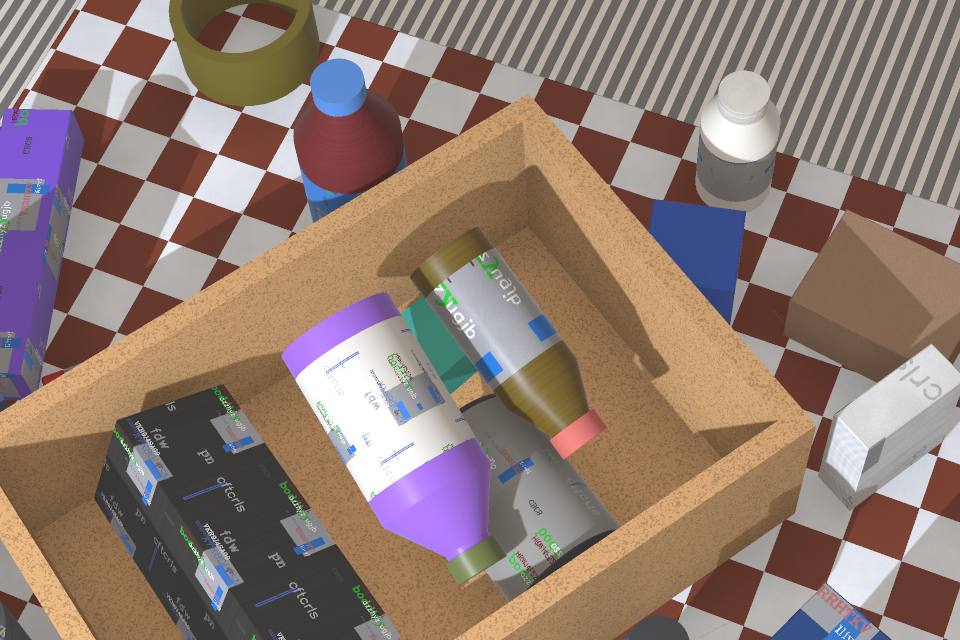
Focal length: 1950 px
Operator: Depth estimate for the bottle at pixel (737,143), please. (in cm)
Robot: 115.2
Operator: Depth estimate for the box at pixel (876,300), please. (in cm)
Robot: 113.1
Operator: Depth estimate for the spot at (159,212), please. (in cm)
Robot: 123.8
